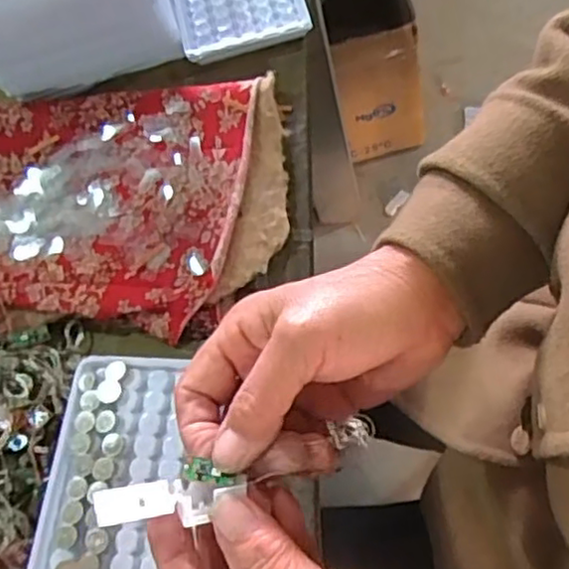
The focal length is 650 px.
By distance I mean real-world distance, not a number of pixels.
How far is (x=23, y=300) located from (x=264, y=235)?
0.150m

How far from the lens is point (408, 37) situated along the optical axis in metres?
0.944

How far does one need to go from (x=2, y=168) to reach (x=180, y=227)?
0.428 feet

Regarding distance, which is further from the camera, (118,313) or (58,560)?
(118,313)

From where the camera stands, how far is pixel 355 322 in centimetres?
25.8

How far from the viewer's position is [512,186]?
0.271 m

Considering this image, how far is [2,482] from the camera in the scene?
1.280 ft

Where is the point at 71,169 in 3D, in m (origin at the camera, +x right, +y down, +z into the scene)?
(-0.138, -0.079, 0.456)

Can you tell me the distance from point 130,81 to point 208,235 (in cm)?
15.2

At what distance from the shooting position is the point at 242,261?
408mm

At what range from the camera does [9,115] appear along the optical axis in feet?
1.536

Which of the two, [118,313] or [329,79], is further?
[329,79]

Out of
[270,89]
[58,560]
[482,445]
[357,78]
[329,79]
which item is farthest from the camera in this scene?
[357,78]

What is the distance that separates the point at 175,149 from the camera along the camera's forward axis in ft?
1.474

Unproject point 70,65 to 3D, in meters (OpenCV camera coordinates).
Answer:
(-0.146, -0.155, 0.472)

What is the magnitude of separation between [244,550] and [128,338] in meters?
0.205

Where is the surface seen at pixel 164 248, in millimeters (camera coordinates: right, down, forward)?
(-72, -24, 422)

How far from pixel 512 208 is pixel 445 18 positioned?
121.5cm

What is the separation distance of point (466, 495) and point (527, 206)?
0.825 feet

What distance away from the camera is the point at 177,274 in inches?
16.41

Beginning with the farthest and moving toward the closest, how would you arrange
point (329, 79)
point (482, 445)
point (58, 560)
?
point (329, 79)
point (482, 445)
point (58, 560)

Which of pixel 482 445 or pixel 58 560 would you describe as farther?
pixel 482 445

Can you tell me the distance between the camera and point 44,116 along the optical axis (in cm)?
47.0
